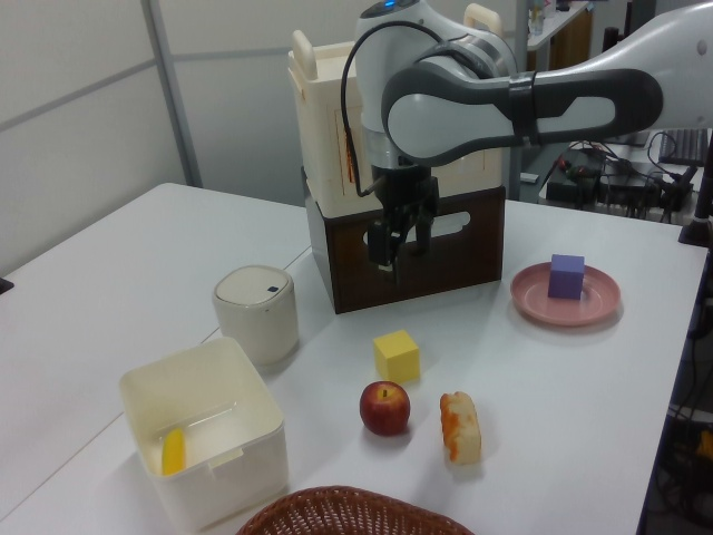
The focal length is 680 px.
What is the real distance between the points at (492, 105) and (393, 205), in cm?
25.0
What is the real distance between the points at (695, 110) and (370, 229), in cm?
38.8
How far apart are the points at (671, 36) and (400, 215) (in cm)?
37.9
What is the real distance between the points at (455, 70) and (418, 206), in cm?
25.8
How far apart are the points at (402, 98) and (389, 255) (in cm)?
25.9
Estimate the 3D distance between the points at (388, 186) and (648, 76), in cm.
34.0
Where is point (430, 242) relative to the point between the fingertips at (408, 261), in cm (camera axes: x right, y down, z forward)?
3.3, -2.7, 1.9
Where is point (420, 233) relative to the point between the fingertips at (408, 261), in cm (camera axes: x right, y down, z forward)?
1.9, -3.9, 1.8
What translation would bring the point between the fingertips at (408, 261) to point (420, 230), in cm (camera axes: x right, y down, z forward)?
1.8, -4.4, 1.5
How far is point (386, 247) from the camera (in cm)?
84.9
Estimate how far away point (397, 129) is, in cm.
66.6
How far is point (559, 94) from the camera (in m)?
0.594
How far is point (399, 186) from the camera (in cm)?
82.8
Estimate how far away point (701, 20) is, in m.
0.571
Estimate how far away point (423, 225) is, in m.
0.947
